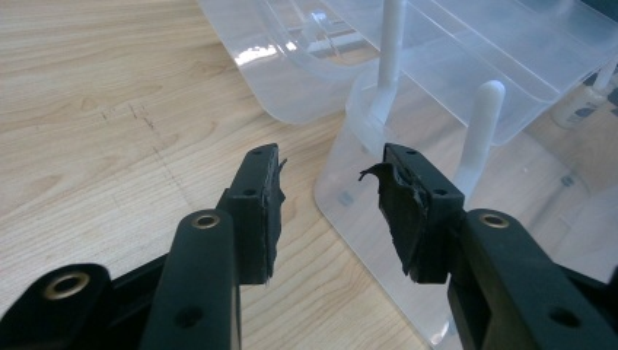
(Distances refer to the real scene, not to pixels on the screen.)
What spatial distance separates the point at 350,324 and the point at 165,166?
17.2 cm

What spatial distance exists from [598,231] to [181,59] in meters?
0.45

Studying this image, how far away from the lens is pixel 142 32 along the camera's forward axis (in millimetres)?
314

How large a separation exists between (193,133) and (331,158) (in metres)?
0.12

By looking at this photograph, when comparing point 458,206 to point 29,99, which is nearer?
point 458,206

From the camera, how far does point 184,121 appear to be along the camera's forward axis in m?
0.26

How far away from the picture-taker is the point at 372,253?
0.778 ft

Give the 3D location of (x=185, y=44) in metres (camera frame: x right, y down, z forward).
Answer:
(-0.124, -0.133, 0.321)

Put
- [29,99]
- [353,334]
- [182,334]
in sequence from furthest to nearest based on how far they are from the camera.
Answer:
[29,99]
[353,334]
[182,334]

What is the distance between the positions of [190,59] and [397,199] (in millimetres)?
282

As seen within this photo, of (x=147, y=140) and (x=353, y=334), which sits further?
(x=147, y=140)

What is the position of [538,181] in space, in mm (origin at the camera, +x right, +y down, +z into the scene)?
(252, 8, 341)

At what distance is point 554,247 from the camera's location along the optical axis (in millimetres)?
290

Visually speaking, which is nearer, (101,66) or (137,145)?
(137,145)

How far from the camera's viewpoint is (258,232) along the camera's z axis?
0.271 ft

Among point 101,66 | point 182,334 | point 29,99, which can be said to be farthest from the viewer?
point 101,66

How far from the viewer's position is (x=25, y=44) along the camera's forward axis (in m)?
0.27

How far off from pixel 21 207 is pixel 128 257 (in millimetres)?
74

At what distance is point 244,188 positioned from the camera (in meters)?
0.09

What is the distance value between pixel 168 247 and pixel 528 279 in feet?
0.65

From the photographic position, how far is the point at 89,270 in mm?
61

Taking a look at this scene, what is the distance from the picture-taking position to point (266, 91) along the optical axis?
1.013 feet

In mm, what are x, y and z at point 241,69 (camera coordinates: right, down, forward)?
(-66, -105, 315)
